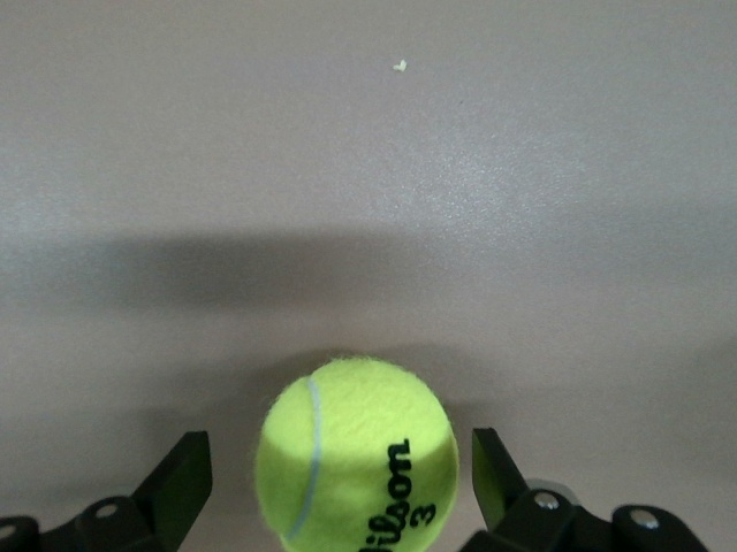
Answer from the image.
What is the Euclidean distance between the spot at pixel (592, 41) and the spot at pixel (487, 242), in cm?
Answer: The Euclidean distance from the spot at pixel (592, 41) to the spot at pixel (487, 242) measures 8.5 cm.
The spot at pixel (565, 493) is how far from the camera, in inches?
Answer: The depth of the spot at pixel (565, 493) is 7.3 in.
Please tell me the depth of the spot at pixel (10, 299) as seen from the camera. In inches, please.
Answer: In this image, the depth of the spot at pixel (10, 299) is roughly 6.7 in.
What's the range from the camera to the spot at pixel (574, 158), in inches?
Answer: From the lens, the spot at pixel (574, 158) is about 6.7 in away.
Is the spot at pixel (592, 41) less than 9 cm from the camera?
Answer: no
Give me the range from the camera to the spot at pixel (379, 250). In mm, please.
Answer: From the viewpoint of this photo, the spot at pixel (379, 250) is 173 mm away.
